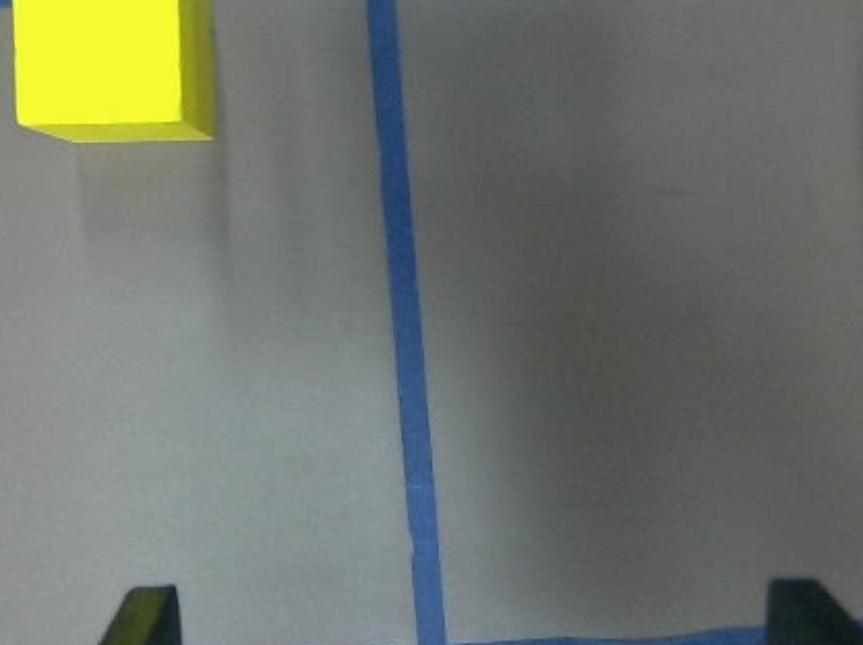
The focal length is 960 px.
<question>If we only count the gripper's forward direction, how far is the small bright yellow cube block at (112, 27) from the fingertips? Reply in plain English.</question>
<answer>Looking down the gripper's axis, the fingertips are behind the small bright yellow cube block at (112, 27) by 5.4 in.</answer>
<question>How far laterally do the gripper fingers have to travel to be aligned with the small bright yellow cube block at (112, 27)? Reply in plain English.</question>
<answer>Relative to the jaws, the side-to-side position of the small bright yellow cube block at (112, 27) is 3.8 in left.</answer>
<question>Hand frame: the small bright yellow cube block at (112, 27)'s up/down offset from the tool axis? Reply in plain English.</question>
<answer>To bring the jaws onto the small bright yellow cube block at (112, 27) vertically in the wrist view, the gripper should travel 4.4 in up.</answer>
